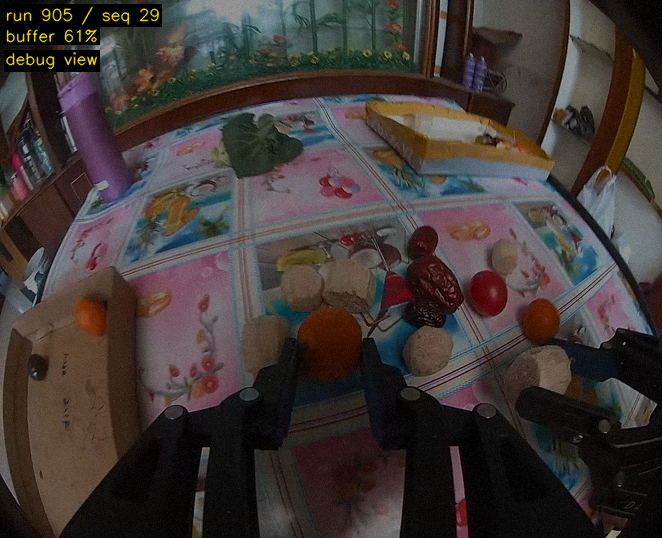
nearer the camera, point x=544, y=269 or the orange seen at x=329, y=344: The orange seen at x=329, y=344
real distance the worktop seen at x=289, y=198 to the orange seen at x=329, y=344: 17 centimeters
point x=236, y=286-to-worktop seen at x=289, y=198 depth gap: 6 centimeters
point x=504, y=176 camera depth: 28 centimeters
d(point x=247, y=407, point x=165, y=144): 48 centimeters
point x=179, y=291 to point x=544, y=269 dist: 33 centimeters
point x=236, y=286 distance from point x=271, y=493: 14 centimeters
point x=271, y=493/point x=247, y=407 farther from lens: Point x=271, y=493
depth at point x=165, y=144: 34 centimeters
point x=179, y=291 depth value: 17 centimeters
